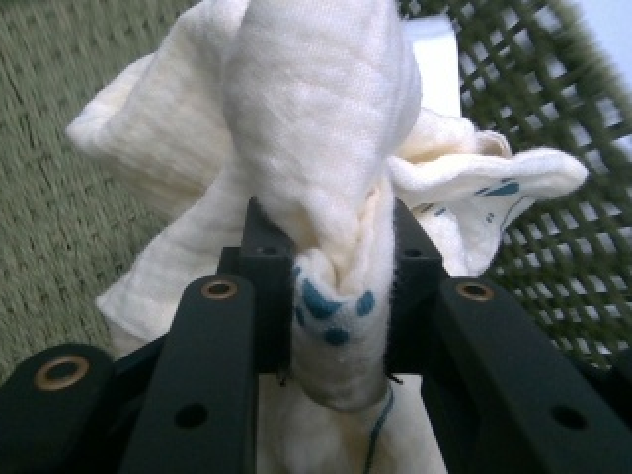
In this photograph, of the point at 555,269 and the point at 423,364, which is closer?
the point at 423,364

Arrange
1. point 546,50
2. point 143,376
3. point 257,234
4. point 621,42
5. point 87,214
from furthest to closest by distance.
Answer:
1. point 621,42
2. point 87,214
3. point 546,50
4. point 257,234
5. point 143,376

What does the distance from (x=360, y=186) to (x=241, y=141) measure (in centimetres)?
2.7

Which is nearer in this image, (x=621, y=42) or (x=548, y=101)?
(x=548, y=101)

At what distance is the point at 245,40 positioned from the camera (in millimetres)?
85

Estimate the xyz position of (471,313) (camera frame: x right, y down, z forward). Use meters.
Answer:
(0.026, 0.013, 0.073)

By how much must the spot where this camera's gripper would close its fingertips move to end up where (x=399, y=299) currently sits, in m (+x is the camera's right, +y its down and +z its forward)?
(0.012, 0.010, -0.028)

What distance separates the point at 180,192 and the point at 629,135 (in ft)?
0.482

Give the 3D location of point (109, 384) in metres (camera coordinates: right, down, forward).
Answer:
(-0.029, 0.021, 0.059)

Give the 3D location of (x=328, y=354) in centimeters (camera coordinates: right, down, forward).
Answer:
(0.2, 2.3, 8.2)

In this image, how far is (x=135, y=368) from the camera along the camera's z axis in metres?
0.067

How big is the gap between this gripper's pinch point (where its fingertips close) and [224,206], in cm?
3.1

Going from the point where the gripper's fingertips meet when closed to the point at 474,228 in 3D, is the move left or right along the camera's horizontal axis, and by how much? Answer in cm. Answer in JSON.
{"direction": "right", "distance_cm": 5.1}

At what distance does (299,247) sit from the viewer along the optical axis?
9.0 cm

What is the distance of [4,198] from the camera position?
8.31 inches

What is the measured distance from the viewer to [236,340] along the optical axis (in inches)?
2.51

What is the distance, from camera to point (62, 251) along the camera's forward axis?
0.688ft

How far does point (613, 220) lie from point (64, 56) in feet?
0.905

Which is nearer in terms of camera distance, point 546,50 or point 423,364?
point 423,364

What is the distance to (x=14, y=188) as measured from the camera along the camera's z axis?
0.698 ft

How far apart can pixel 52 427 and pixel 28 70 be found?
0.248m

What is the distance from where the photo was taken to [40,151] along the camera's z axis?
21.9 centimetres

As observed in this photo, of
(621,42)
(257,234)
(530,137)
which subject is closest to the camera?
(257,234)

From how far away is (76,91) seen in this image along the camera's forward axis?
22.9 centimetres

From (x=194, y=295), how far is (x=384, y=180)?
4.7 centimetres

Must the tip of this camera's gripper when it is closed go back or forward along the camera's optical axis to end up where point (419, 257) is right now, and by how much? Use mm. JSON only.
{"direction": "back", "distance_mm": 30}

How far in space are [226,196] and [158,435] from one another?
0.074 m
